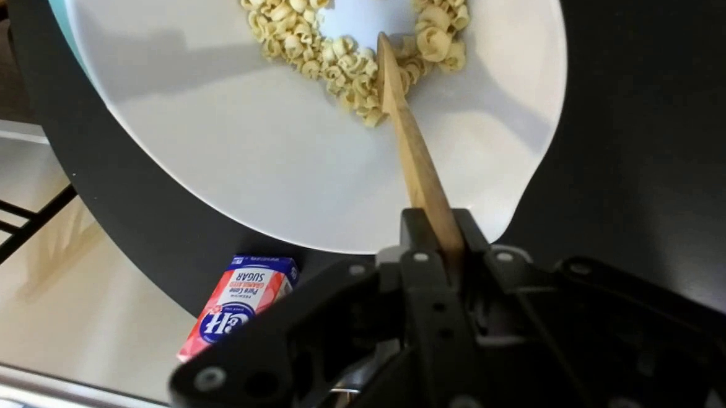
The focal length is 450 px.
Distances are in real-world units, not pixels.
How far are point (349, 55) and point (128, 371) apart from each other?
97.3 centimetres

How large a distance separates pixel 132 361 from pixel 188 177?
88.4cm

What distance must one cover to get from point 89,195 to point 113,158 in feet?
0.359

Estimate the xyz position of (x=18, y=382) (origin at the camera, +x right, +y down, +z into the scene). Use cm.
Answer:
(-78.4, 40.7, 103.2)

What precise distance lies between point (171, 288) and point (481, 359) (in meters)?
0.805

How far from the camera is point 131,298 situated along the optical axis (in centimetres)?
116.1

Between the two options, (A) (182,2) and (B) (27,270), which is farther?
(B) (27,270)

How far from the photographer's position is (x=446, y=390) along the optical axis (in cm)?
7.3

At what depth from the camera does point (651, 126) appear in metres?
0.402

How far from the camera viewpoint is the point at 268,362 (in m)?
0.089

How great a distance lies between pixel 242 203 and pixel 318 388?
0.945 ft

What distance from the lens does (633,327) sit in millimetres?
109

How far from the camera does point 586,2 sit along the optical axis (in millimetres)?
346

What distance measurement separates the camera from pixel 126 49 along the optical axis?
0.289 metres

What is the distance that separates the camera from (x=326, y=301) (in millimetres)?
107

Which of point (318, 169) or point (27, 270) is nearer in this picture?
point (318, 169)

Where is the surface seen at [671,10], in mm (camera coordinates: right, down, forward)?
(228, -143, 338)

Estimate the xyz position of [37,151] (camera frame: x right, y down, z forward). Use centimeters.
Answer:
(-120.5, -19.5, 166.8)

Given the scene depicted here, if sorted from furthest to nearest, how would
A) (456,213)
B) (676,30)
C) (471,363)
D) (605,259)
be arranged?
(605,259) > (676,30) > (456,213) > (471,363)

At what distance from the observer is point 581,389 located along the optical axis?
0.245 ft

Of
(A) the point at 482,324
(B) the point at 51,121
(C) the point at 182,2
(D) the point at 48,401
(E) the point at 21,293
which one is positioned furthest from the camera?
(E) the point at 21,293

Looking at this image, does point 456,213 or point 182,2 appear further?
point 182,2

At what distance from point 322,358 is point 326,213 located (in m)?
0.285
